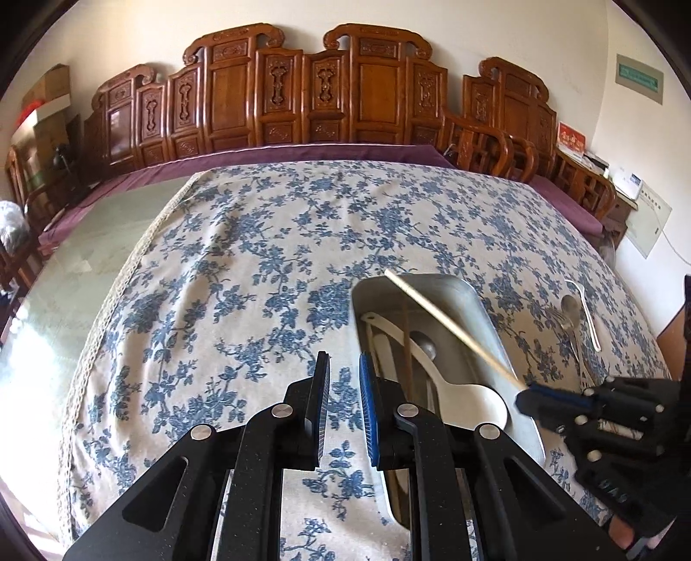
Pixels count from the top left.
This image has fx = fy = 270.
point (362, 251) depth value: 35.2 cm
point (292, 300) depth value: 28.8 cm
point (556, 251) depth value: 40.4 cm
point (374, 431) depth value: 7.3 cm
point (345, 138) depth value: 109.8 cm
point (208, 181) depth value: 50.7 cm
